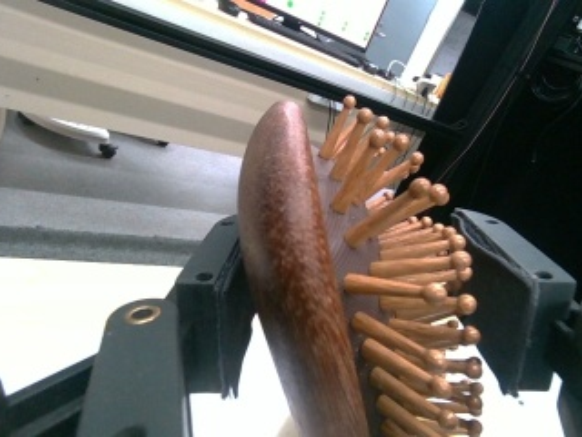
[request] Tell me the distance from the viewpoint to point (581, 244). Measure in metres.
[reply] 1.106m
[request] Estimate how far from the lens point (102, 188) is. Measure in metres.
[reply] 1.496m
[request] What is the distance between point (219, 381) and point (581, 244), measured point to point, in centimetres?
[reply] 134.9cm
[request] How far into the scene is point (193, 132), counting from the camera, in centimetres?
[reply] 130.6cm
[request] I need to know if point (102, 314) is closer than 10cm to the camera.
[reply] no
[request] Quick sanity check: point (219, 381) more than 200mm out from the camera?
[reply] no
